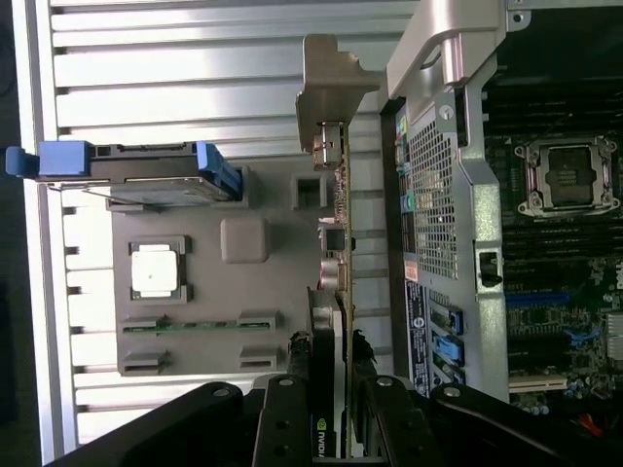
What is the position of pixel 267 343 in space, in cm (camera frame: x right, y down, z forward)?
(-4.3, 10.4, 37.7)

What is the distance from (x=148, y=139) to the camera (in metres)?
0.382

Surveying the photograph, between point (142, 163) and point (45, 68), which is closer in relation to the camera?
point (142, 163)

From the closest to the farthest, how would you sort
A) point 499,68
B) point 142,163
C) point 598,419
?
point 142,163, point 499,68, point 598,419

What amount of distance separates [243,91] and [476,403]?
360mm

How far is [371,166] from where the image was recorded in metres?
0.387

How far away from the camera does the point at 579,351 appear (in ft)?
1.224

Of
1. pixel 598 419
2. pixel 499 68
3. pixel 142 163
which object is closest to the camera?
pixel 142 163

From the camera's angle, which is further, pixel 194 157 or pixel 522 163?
pixel 522 163

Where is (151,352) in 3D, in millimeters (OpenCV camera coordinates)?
(-156, 113, 374)

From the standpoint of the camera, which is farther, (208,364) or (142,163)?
(208,364)

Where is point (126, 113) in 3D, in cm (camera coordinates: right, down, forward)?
(-18.5, -12.5, 38.1)

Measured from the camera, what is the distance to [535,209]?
0.369 metres

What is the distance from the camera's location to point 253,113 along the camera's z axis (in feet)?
1.257

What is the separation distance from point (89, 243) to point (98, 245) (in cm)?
1.0

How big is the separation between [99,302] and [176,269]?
94 mm

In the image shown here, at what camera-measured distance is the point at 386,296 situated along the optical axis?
387mm

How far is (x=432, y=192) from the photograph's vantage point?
283mm

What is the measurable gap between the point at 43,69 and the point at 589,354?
610mm

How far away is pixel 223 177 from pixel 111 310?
0.209 m

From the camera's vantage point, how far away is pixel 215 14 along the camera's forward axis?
1.252ft

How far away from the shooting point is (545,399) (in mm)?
369

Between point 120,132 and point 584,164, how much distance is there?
0.459m
